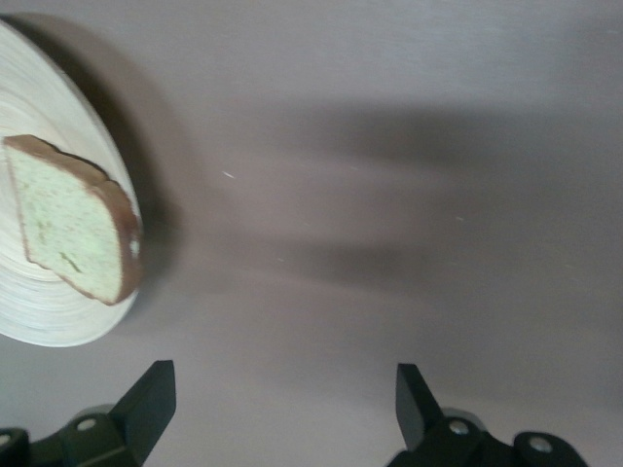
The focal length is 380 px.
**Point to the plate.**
column 48, row 312

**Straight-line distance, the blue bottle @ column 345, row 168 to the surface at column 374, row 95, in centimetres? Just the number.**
Blue bottle not visible.

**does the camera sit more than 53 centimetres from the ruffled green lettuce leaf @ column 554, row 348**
Not in the image.

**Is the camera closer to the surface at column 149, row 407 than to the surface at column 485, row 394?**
Yes.

